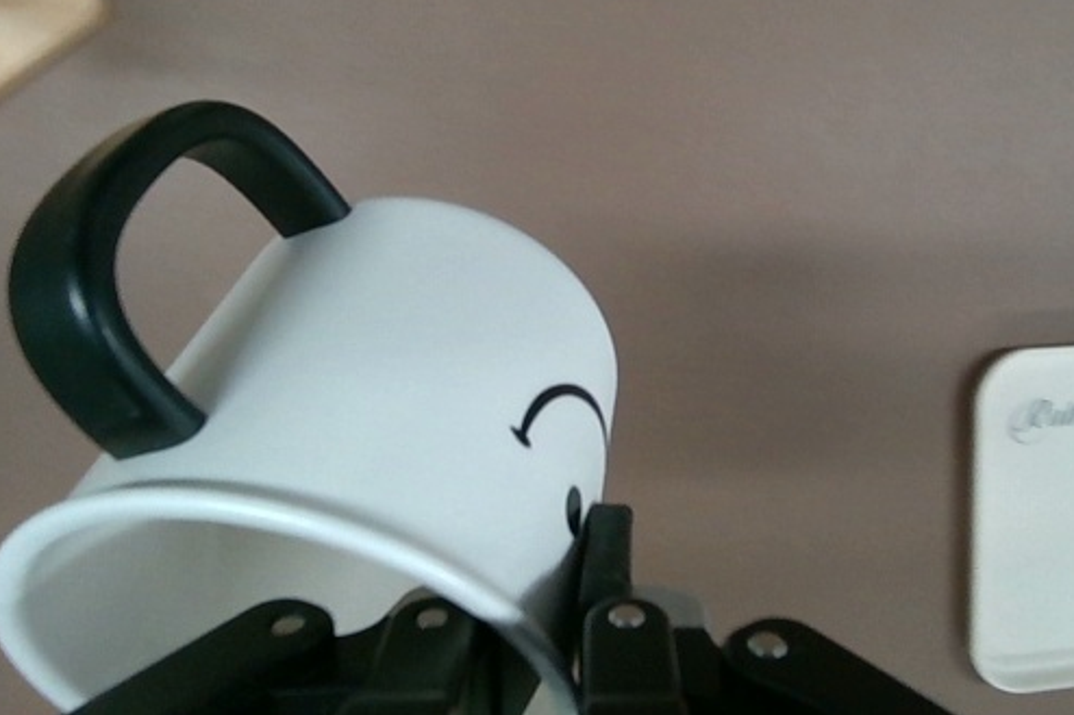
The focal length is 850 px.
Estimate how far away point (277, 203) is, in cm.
15.6
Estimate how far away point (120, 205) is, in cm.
11.7
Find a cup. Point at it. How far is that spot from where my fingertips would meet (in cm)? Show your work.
Where the fingertips would meet: pixel (571, 582), depth ≈ 16.4 cm
Cup: pixel (379, 427), depth ≈ 12.6 cm
Ahead = object depth - fingertip depth = 12.6 - 16.4 = -3.8 cm
Right of the fingertips ≈ -2.6 cm
Down from the fingertips ≈ -3.8 cm
Total distance = sqrt(ahead^2 + right^2 + down^2) = sqrt((-3.8)^2 + (-2.6)^2 + (-3.8)^2) = 6.0 cm
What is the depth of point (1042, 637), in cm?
53.3
